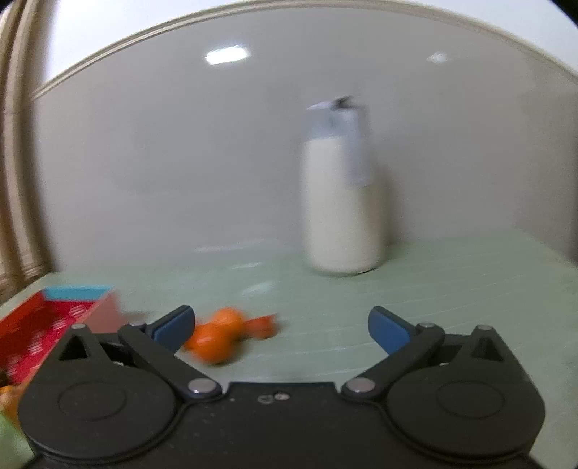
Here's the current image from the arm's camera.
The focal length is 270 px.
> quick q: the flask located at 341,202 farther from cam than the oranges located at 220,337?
yep
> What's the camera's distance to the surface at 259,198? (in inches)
20 in
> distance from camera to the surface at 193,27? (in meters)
0.41 m
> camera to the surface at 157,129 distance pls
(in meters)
0.48 m
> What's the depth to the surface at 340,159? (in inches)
14 in
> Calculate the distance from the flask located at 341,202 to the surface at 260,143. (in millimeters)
214 mm
